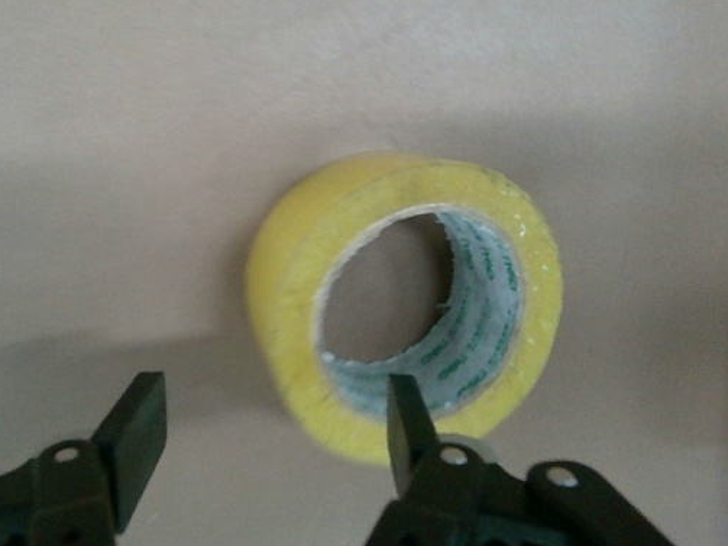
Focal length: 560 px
finger alignment to the tape	right: 7.2 cm; up: 0.1 cm
